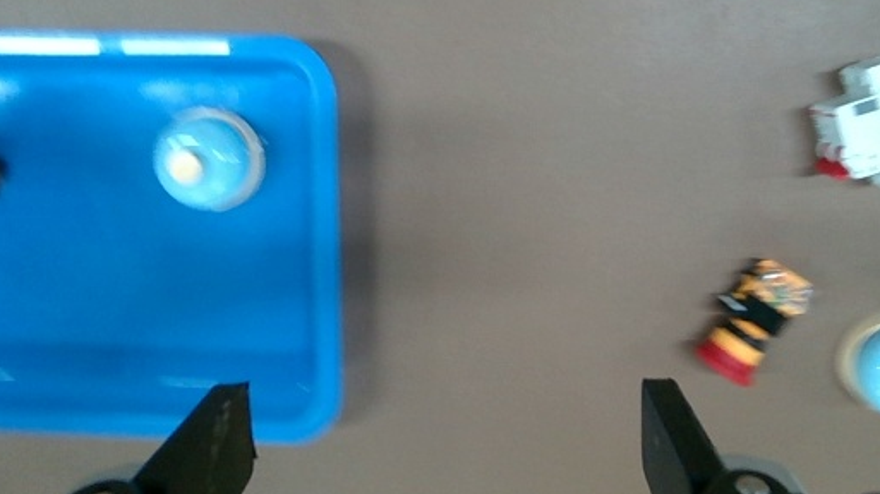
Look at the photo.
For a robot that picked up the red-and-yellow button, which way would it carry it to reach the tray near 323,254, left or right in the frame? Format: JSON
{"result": "left"}
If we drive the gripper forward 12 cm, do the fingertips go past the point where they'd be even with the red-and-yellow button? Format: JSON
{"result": false}
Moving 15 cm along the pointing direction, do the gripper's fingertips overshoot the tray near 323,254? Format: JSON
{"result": false}
